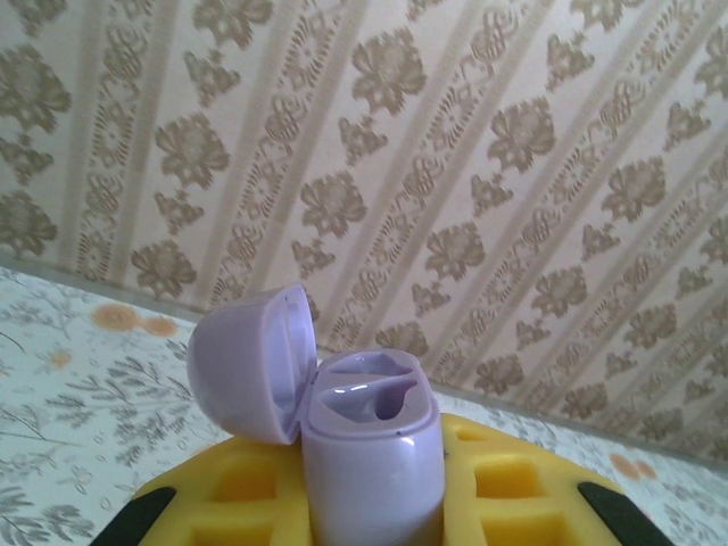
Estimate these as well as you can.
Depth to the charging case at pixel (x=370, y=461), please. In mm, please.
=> 57 mm.
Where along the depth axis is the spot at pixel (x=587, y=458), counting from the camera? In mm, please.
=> 539 mm.
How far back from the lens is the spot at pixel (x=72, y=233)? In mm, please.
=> 449 mm.
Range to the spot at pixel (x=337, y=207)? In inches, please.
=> 17.7 in.
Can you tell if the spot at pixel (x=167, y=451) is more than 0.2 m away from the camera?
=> Yes.
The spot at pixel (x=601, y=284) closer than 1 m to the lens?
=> Yes.
